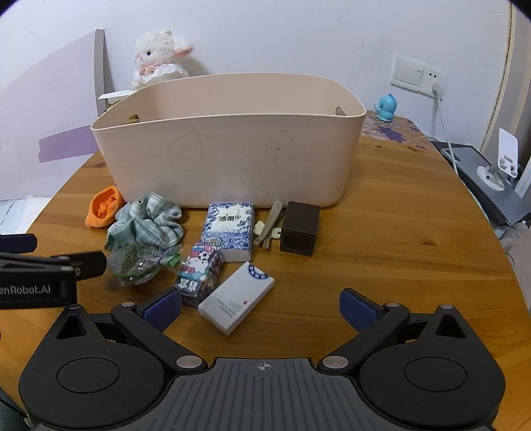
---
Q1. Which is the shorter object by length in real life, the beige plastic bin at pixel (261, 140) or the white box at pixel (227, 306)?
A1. The white box

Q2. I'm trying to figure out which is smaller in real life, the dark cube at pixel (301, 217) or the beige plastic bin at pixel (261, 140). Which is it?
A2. The dark cube

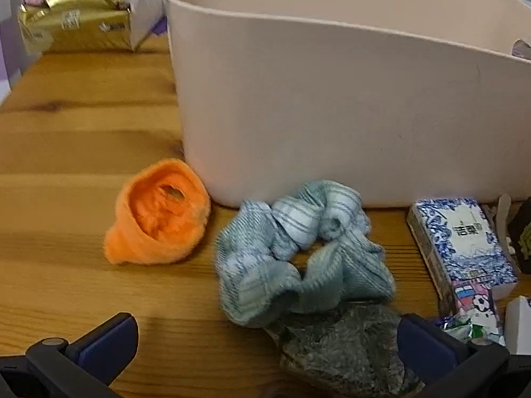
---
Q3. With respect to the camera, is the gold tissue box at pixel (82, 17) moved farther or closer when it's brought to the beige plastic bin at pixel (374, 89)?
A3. Closer

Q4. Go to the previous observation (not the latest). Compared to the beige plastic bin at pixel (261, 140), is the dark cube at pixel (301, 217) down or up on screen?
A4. Down

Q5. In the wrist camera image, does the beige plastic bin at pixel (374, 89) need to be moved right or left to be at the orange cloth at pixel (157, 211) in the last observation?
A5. Left

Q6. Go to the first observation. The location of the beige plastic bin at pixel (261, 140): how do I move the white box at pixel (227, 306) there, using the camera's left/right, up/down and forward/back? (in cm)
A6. Right by 2.5cm, up by 13.6cm, forward by 1.8cm

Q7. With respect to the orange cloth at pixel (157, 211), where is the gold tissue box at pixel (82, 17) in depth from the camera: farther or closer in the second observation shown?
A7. Farther

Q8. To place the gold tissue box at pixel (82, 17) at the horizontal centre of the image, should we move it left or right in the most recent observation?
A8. Right

